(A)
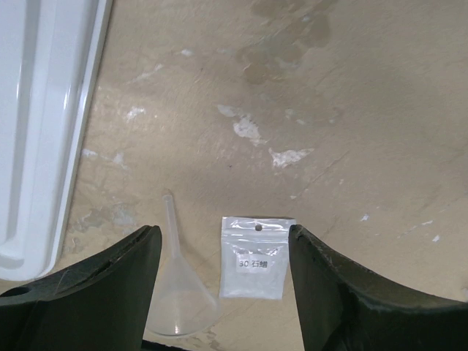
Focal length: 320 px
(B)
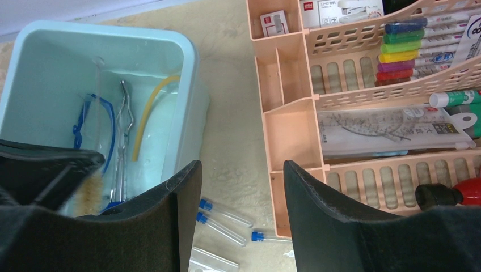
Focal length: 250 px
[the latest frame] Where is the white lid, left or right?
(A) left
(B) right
B
